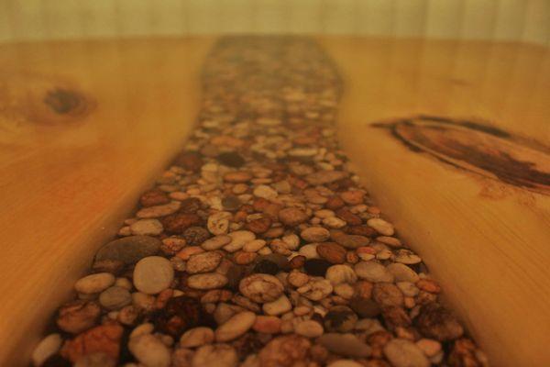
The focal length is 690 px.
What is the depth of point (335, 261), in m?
0.30
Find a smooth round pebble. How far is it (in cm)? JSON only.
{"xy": [153, 274], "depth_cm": 29.0}
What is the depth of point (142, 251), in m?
0.30
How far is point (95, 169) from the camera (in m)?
0.38
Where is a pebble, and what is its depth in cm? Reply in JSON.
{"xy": [129, 249], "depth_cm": 30.5}
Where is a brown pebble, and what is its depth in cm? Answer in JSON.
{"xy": [94, 342], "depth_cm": 25.8}
